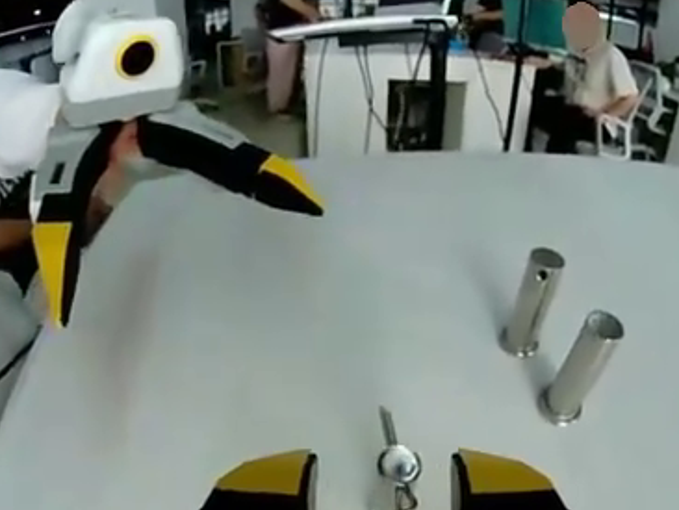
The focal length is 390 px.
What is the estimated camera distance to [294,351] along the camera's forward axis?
22.2 centimetres

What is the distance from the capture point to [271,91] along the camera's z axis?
324.0 centimetres

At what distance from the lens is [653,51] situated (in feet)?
11.498

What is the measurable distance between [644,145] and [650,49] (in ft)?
8.924

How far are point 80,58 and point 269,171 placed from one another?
0.134 m

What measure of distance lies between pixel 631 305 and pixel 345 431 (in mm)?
232

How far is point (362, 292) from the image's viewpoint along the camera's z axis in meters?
0.265

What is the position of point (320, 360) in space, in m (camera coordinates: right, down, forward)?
(-0.011, 0.059, 0.216)

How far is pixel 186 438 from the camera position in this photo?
173 millimetres

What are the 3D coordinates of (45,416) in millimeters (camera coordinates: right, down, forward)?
(-181, 93, 176)

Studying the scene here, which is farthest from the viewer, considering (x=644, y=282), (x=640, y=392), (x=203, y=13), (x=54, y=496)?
(x=203, y=13)

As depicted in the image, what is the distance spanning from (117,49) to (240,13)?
511.3cm

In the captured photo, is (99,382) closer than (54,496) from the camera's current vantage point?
No

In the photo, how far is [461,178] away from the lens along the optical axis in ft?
1.380

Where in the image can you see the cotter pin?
(384, 434)

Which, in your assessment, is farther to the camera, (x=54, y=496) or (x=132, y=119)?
(x=132, y=119)

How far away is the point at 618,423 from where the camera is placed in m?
0.161

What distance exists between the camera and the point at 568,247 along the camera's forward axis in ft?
0.995
